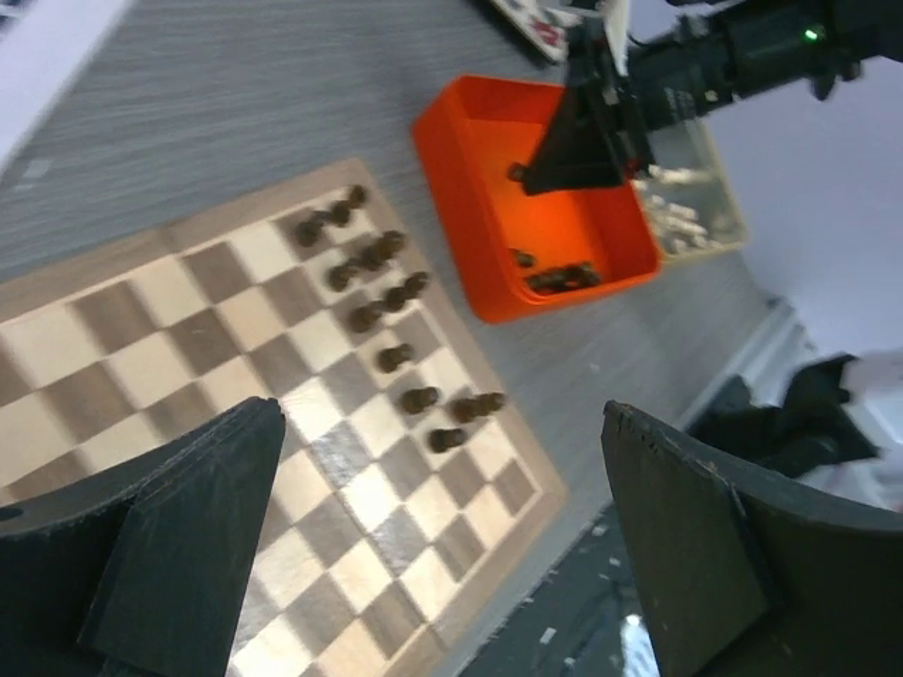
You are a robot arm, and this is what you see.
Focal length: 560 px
<question>how far do I still have to push forward to be even with the board at (133, 339)
Use m. No need to be exact.</question>
<answer>0.09 meters.</answer>
<question>left or right of the jaws: the orange tray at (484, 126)</question>
<answer>Right.</answer>
<question>Sideways distance, fingertips to the board at (133, 339) in m? No need to be exact.</question>
<answer>Left: 0.15 meters.</answer>
<question>If the hand keeps moving straight where it points, how far until the fingertips are level with the orange tray in m? No need to be exact.</question>
<answer>0.38 meters.</answer>
<question>how far are the fingertips from the dark pawn at (443, 440) in m? No need to be exact.</question>
<answer>0.19 meters.</answer>
